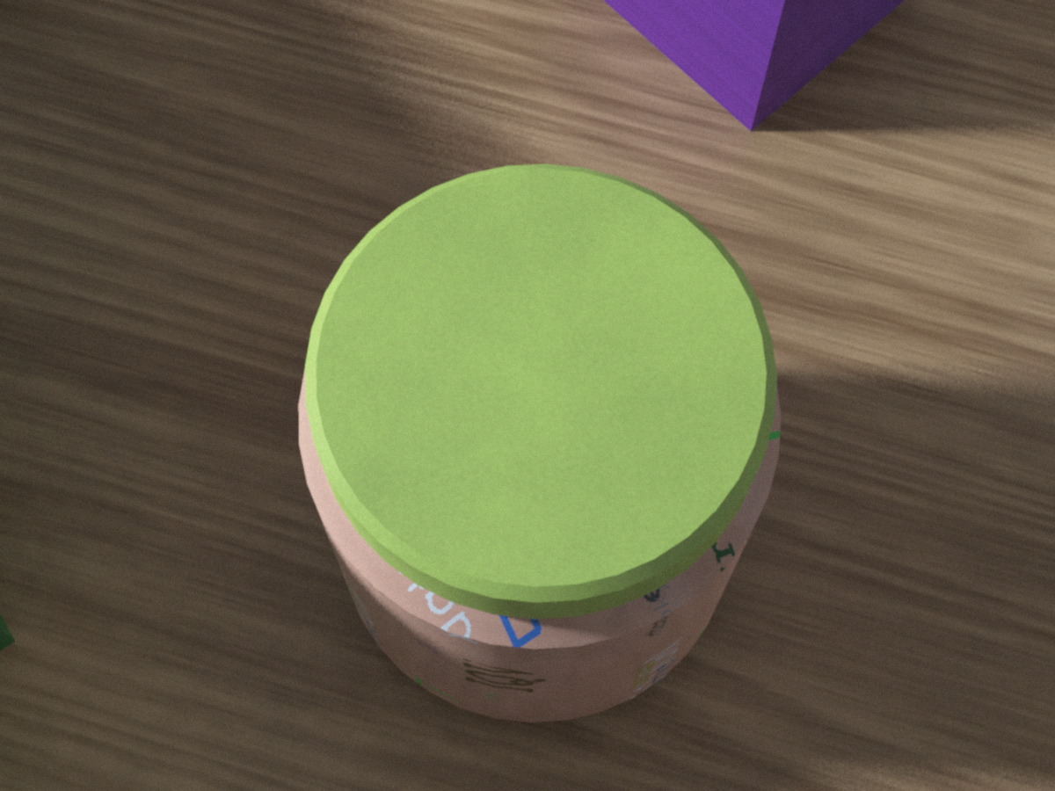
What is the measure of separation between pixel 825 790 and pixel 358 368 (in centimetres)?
14.2

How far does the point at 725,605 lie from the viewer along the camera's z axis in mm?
347

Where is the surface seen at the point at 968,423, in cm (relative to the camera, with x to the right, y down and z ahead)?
(9.8, 0.6, 36.2)

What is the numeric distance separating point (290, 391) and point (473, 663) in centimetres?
10.2

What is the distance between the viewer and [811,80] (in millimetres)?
394

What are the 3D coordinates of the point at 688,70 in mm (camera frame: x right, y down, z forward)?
(39, -78, 392)

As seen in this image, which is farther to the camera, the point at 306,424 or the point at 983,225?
the point at 983,225

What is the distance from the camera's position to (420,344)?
26.4 cm

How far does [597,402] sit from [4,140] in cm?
19.5

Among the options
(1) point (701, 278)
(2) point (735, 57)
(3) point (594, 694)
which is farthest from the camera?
(2) point (735, 57)

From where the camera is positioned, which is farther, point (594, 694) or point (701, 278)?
point (594, 694)

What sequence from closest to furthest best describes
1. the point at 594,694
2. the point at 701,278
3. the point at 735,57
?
the point at 701,278, the point at 594,694, the point at 735,57

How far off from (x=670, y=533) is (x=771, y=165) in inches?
6.18

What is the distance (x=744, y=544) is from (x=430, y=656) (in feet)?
0.203

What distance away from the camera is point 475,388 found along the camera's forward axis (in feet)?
0.857

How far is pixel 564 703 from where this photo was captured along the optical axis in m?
0.314

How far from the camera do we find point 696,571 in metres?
0.269

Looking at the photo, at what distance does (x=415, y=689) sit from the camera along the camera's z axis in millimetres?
340

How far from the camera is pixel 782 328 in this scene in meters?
0.370

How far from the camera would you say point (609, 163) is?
0.385 metres

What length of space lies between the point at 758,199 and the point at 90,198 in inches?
6.18

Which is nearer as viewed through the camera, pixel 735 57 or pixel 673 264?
pixel 673 264

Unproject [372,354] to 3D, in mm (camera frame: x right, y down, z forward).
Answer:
(-25, -7, 263)
